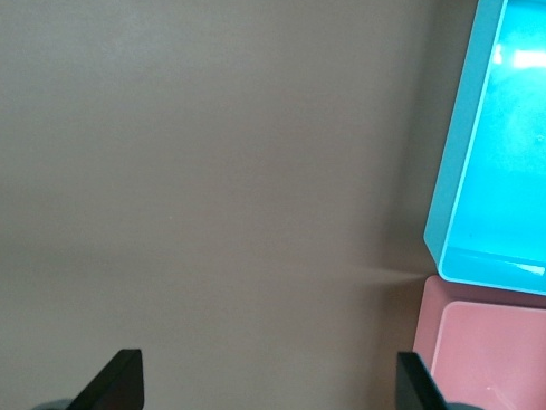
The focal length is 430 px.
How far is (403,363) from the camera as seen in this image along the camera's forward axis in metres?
0.135

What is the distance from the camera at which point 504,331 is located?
554mm

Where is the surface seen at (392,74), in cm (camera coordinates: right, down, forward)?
(14.0, -15.3, 49.7)

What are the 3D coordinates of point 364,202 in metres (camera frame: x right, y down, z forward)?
(0.115, -0.003, 0.533)

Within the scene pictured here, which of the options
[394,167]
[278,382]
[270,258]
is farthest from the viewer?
[278,382]

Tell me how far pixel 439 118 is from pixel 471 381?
1.182 feet

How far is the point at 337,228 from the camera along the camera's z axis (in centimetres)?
54.3

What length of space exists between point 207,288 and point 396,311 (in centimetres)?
25.2

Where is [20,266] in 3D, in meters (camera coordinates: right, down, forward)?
(-0.330, 0.080, 0.585)

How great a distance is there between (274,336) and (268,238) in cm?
13.8

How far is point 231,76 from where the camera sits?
1.680 feet

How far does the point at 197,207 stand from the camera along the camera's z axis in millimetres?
550

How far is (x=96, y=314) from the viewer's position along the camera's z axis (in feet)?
1.946

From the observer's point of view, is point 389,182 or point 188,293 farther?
point 188,293

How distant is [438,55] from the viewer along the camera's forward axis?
489mm

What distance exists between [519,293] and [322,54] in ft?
1.170

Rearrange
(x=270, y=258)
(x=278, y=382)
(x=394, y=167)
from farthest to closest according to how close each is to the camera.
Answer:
(x=278, y=382) > (x=270, y=258) > (x=394, y=167)

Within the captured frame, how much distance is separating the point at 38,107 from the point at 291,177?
317 mm

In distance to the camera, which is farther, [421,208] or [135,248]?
[135,248]

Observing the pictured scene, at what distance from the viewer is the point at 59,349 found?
609mm

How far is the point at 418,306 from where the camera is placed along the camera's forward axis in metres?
0.559

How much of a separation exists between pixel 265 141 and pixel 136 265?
0.765ft
